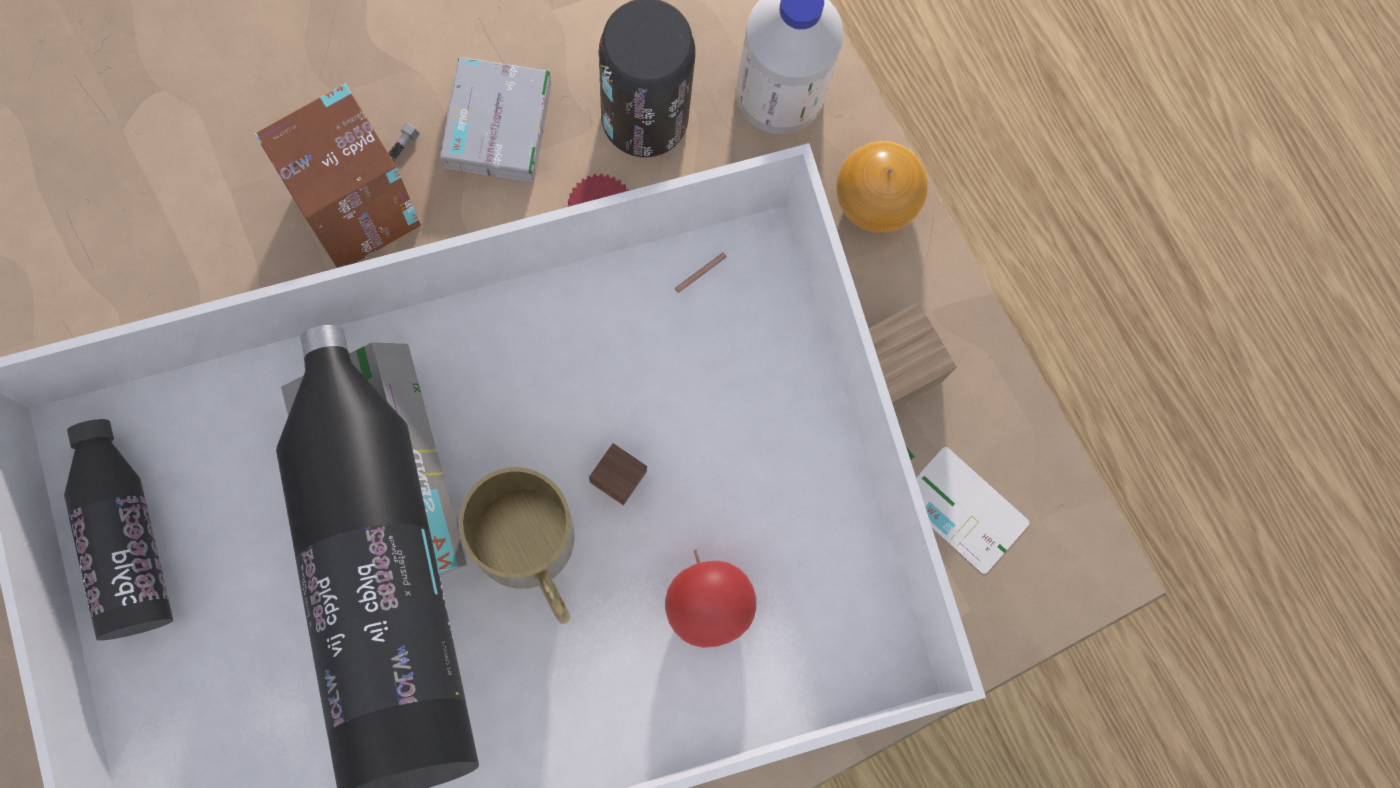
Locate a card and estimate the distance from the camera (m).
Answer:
(968, 510), 1.224 m

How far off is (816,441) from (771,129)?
0.810 ft

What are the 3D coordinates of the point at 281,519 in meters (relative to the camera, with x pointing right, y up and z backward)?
(-0.307, -0.092, -1.197)

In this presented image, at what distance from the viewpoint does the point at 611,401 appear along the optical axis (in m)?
1.226

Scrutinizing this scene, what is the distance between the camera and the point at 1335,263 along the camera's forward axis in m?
1.978

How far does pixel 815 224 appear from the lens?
117.2cm

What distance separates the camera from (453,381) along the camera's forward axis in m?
1.223

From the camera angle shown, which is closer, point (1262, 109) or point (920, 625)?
point (920, 625)

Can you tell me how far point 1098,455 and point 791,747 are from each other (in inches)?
37.66

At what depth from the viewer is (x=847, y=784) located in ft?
6.008

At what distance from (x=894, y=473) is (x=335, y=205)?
1.402 ft

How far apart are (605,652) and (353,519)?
0.244 metres

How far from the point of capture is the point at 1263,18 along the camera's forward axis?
6.680ft

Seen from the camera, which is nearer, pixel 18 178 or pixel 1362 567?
pixel 18 178

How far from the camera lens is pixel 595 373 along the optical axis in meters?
1.229

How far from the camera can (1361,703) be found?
187.5 cm

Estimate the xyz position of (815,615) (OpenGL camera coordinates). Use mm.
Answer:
(85, -163, -1202)

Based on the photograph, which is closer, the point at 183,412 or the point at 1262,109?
the point at 183,412
